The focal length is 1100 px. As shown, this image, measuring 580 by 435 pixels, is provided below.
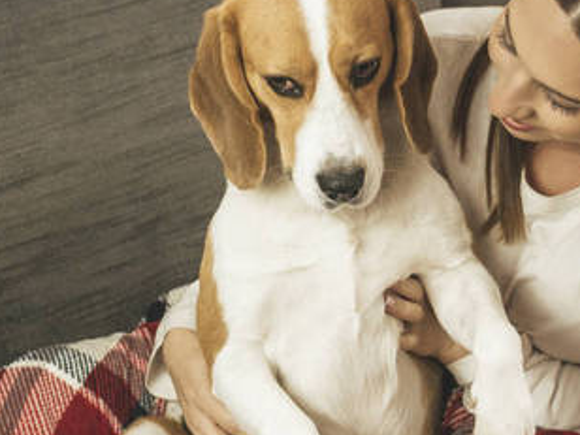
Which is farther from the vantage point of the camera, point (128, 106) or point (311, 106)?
point (128, 106)

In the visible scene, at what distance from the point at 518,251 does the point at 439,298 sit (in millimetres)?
165

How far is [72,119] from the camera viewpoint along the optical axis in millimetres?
1535

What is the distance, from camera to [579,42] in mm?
1187

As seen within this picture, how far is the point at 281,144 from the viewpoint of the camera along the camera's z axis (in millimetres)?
1232

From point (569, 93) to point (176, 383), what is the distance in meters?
0.61

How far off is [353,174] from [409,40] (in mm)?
186

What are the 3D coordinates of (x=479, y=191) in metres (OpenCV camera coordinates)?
(0.26, -0.04, 1.50)

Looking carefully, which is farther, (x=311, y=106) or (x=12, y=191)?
(x=12, y=191)

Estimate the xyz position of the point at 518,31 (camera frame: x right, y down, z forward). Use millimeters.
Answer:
(258, -210, 1234)

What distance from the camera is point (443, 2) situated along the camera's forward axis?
208 centimetres

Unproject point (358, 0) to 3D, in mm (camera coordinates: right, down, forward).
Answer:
(74, -231, 1184)

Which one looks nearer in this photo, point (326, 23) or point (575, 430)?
point (326, 23)

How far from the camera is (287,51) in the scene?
117cm

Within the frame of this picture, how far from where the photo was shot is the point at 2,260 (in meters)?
1.49

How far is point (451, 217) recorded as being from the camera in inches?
52.3

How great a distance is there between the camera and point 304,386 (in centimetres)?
132

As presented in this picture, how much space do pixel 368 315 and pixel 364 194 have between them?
20 centimetres

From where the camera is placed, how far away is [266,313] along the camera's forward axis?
1314 mm

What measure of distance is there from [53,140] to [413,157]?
500 millimetres

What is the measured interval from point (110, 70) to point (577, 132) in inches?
26.3
